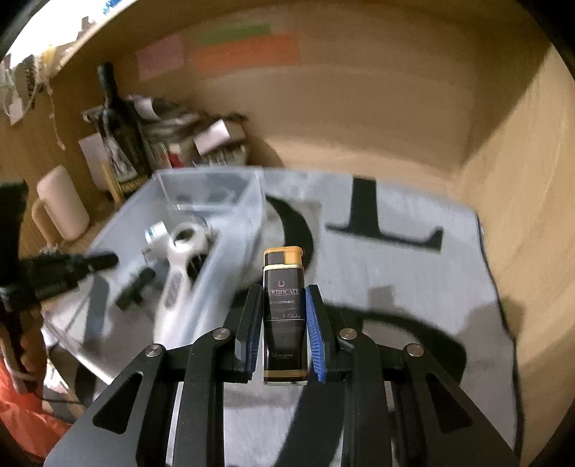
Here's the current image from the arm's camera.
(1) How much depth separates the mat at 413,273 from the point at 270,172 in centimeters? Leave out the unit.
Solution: 16.7
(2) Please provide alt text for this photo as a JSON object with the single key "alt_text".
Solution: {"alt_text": "A dark object with an orange-tan top between black gripper fingers, above a grey patterned surface beside a pale bin of assorted items."}
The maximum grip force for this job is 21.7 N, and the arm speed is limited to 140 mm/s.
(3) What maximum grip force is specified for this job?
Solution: The maximum grip force specified for this job is 21.7 N.
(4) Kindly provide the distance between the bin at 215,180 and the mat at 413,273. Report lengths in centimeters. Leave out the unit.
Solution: 27.0
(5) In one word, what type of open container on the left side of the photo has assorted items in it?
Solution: Bin
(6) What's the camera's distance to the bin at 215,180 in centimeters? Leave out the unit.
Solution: 27.4
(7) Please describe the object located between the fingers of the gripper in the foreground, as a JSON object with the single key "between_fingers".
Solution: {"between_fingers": "a dark upright object with an orange-tan top"}
